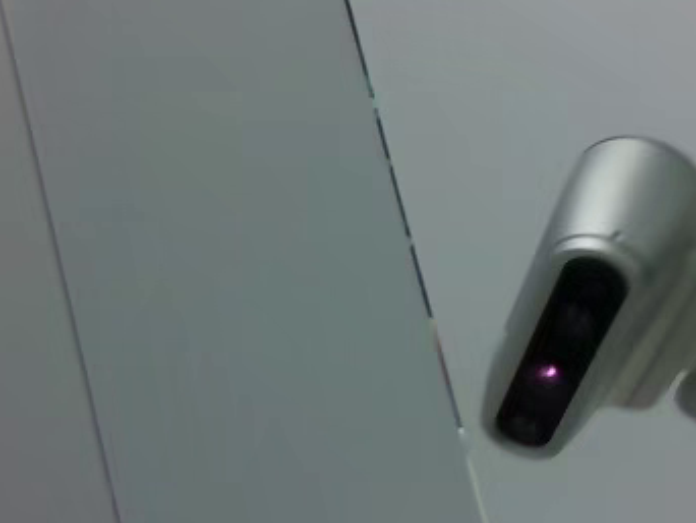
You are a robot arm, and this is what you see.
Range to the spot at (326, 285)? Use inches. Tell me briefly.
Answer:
Maybe 31.6 inches.
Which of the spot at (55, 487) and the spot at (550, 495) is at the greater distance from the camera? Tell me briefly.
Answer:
The spot at (550, 495) is deeper.
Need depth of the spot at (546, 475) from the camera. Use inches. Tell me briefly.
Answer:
34.5 inches or so.
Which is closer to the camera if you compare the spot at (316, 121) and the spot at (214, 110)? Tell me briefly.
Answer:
The nearer one is the spot at (214, 110).
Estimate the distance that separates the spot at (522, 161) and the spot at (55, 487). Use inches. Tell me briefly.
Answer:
That's roughly 18.0 inches.
